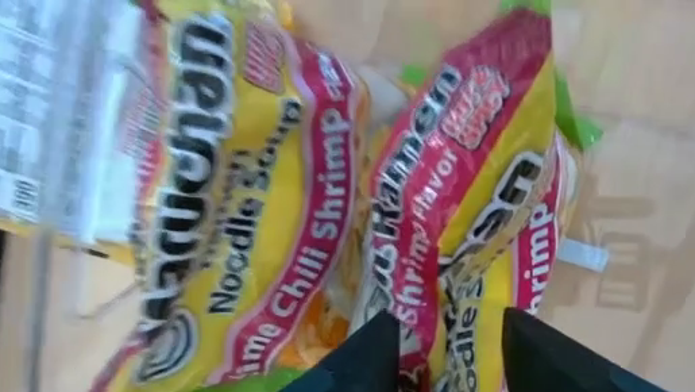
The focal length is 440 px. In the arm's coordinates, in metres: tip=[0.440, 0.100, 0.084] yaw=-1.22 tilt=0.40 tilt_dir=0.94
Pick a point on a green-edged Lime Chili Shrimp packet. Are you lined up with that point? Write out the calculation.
Green-edged Lime Chili Shrimp packet: pixel (467, 231)
Spot straight below the gripper: (449, 324)
Gap right in the picture: about 0.006 m
Gap up in the picture: about 0.023 m
Picture right, in the arm's axes = (cos(yaw), sin(yaw)) = (cos(-1.22), sin(-1.22)) = (0.344, -0.939)
Picture up, in the arm's axes = (-sin(yaw), cos(yaw)) = (0.939, 0.344)
Move = gap right * picture right + gap up * picture up = 0.006 * (0.344, -0.939) + 0.023 * (0.939, 0.344) = (0.024, 0.002) m
Target = tip + move = (0.440, 0.100) + (0.024, 0.002) = (0.464, 0.102) m
Length of the move = sqrt(0.024^2 + 0.002^2) = 0.024 m
Lined up (within 0.02 m)? 0.024 >= 0.02, so no
